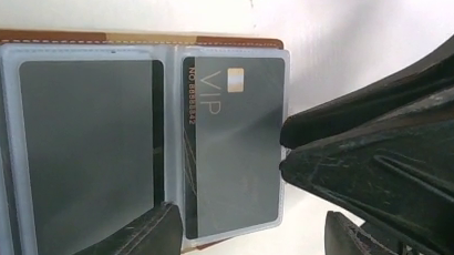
how far ahead along the gripper direction is the black card @ (234, 94)
Options: 113 mm | 164 mm | 78 mm
78 mm

What's the left-right separation from the fingertips to the black card @ (234, 94) (mm)?
11 mm left

